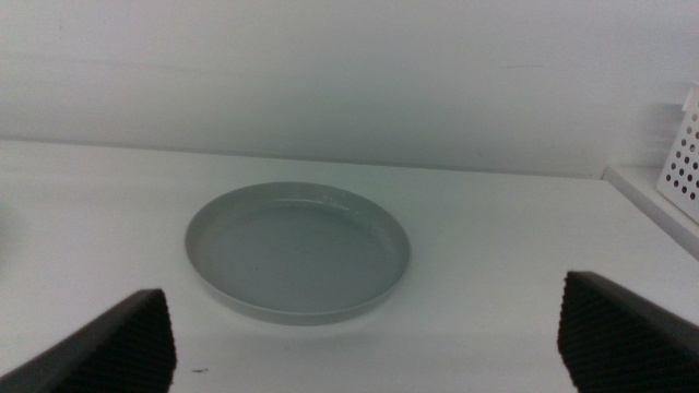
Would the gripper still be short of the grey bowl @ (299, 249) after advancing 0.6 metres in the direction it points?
No
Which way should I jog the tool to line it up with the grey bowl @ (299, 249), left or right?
Left
